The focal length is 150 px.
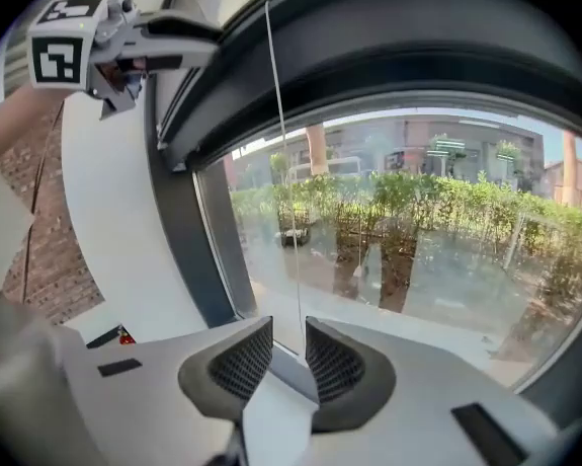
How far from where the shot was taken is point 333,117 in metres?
0.155

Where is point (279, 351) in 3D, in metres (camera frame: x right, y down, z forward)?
(-0.033, 0.356, 0.386)

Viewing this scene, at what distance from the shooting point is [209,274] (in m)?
0.464

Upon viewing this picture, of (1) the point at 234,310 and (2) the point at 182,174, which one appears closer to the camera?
(2) the point at 182,174

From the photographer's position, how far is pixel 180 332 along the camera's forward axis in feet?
1.322

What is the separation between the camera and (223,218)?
437 mm

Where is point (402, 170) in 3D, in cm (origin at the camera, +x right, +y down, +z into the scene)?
(14.9, -8.5, 17.2)

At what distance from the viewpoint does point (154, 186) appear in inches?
12.72

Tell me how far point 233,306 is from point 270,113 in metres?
0.606

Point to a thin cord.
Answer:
[287, 183]

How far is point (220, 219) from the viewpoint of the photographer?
44.1 centimetres

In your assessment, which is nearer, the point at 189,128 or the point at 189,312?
the point at 189,128

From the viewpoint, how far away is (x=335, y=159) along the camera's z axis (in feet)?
0.722

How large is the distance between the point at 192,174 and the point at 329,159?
0.382m

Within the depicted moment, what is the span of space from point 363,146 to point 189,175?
0.442 m

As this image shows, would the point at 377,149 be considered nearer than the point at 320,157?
Yes

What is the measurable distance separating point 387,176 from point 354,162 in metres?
0.051

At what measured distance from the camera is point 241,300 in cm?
52.2
